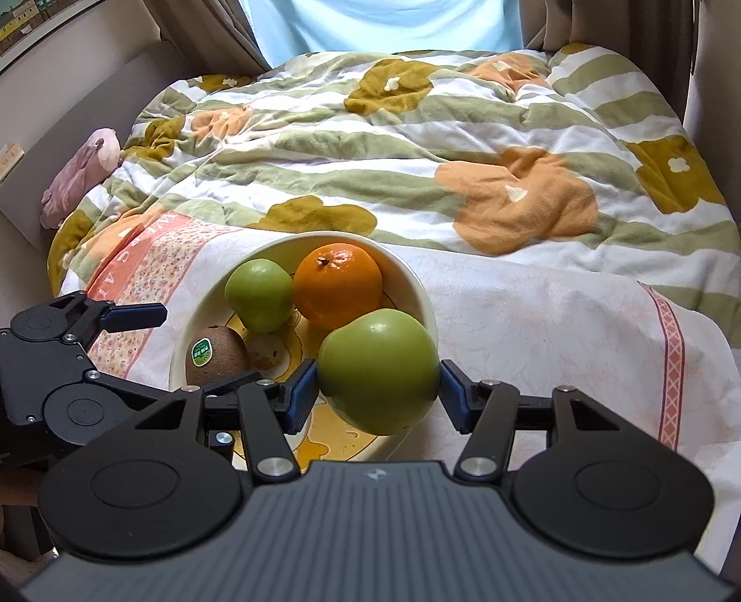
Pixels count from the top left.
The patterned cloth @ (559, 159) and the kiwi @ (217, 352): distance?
Roughly 60.6 cm in a straight line.

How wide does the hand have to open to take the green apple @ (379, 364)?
Close to 4.6 cm.

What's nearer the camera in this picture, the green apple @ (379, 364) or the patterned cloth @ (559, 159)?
The green apple is closer to the camera.

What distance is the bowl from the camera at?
20.5 cm, roughly.

